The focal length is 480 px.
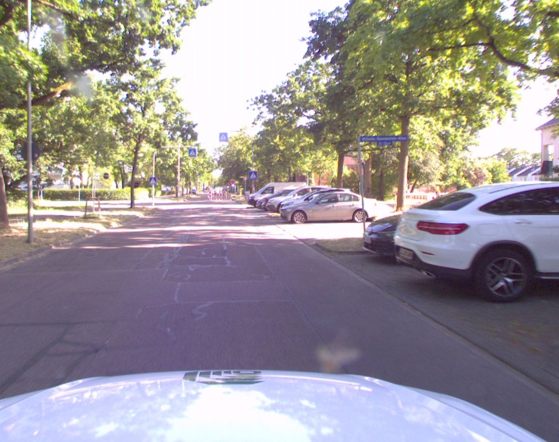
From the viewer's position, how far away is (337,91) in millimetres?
25179

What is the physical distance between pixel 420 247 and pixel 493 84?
47.2 ft

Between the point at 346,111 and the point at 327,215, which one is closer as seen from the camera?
the point at 327,215

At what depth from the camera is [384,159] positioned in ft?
170

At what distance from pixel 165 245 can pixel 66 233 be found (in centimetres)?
453

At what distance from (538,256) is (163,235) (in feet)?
39.2

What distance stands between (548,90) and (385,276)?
1153 centimetres

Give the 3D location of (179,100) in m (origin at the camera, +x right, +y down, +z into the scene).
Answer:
(-7.33, -8.55, 33.12)

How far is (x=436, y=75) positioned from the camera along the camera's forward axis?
20913 millimetres

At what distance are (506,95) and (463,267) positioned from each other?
17425mm

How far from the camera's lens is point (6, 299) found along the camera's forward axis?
6.60m

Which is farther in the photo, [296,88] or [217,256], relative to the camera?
[296,88]

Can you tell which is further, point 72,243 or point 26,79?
point 72,243

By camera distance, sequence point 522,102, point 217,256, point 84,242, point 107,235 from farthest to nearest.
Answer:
point 522,102 → point 107,235 → point 84,242 → point 217,256

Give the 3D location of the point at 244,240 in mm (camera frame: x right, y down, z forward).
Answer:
(-1164, 558, 14594)

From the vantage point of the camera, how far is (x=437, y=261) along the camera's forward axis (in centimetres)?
709

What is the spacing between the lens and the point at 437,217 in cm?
701

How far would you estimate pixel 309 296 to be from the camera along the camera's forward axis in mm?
6966

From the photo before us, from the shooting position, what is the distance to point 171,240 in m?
14.3

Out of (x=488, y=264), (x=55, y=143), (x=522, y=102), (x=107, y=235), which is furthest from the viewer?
(x=55, y=143)

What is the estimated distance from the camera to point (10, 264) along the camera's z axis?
10.2 meters

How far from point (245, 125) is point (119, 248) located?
131 ft

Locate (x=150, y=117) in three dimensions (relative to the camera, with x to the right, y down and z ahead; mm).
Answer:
(-9151, -7127, 32123)
